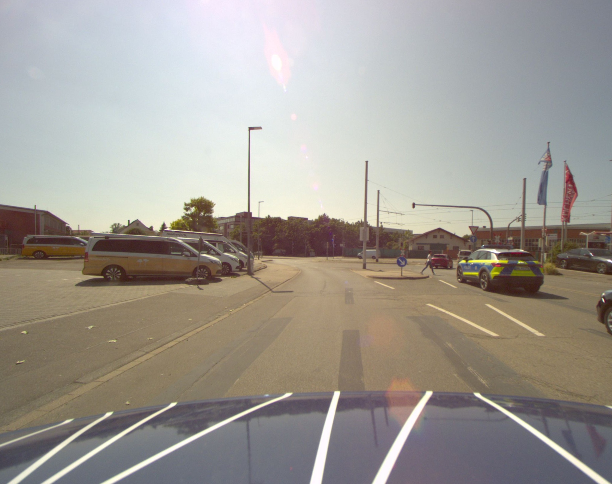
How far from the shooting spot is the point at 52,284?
11869 mm

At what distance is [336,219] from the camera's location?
78974mm

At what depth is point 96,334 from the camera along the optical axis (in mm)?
5739

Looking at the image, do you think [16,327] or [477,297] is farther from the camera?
[477,297]

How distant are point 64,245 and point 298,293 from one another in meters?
25.2

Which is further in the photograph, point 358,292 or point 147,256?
point 147,256

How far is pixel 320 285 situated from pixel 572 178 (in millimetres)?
20247

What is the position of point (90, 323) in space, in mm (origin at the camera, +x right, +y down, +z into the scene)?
(-4633, 1793, 6528)

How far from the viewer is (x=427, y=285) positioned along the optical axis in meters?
11.9

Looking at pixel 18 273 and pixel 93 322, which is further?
pixel 18 273

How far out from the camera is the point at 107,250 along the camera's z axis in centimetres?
1201

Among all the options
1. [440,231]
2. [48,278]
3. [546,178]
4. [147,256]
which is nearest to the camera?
[147,256]

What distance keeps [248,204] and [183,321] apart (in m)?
11.6

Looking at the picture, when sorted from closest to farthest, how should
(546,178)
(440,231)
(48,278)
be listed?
(48,278) → (546,178) → (440,231)

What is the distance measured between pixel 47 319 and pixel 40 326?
1.75ft

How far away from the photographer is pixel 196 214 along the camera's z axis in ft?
208

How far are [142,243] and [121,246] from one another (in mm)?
705

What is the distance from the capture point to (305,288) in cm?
1232

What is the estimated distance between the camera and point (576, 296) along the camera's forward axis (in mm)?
8855

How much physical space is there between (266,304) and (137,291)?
4849mm

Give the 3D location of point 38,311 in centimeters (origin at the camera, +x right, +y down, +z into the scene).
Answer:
(-638, 172, 740)

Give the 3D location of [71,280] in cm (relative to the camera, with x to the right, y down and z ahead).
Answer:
(-992, 169, 1301)

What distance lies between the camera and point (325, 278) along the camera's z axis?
16.5 meters
